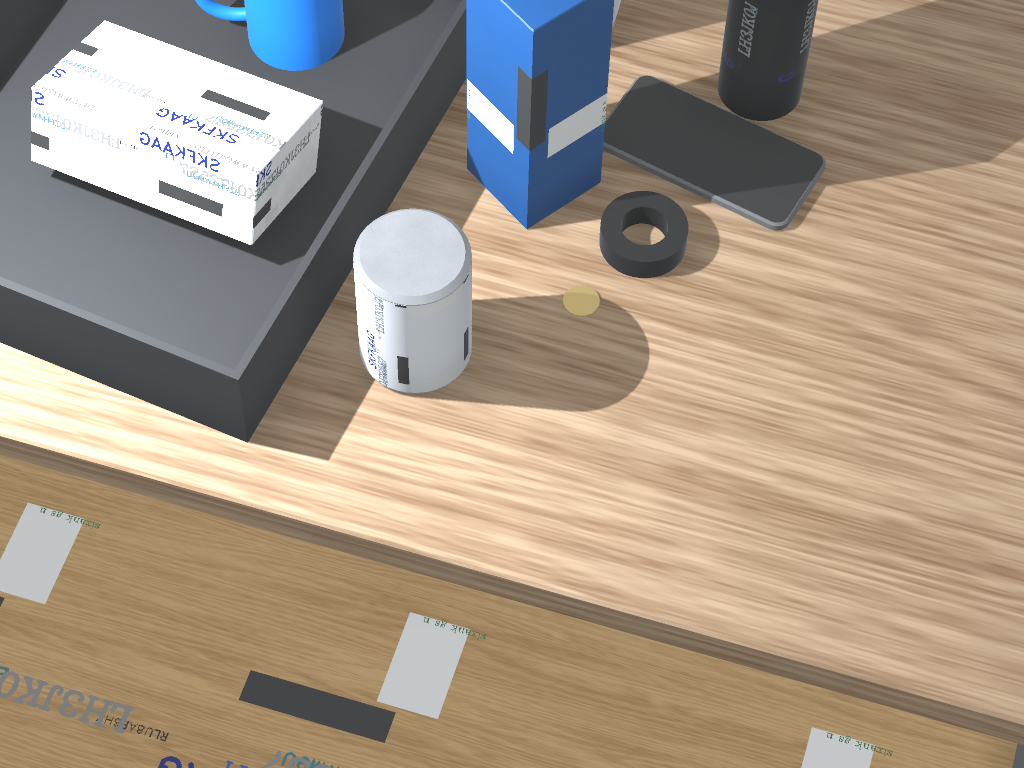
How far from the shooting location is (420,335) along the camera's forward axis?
152.0cm

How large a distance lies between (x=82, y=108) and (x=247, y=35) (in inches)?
7.31

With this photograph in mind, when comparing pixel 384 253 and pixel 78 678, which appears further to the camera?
pixel 78 678

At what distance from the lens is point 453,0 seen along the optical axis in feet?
5.774

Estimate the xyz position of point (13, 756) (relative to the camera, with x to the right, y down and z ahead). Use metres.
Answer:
(-0.448, 0.335, 2.175)

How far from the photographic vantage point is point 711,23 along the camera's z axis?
1756 millimetres

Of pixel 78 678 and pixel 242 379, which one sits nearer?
pixel 242 379

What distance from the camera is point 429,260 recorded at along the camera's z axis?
1.504m

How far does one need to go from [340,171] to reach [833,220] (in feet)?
1.120

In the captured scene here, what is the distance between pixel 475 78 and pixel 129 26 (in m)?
0.301

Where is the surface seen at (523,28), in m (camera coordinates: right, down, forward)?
(0.007, -0.219, 1.489)

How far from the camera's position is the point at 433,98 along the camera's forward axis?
65.64 inches

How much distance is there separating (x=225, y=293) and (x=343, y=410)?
4.78 inches

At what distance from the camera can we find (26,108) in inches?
66.95

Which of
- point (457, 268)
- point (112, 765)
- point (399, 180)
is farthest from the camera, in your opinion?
point (112, 765)

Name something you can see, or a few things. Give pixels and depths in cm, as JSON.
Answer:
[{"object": "coin", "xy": [581, 301], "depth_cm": 162.0}]

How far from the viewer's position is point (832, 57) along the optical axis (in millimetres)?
1740

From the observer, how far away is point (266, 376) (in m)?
1.546
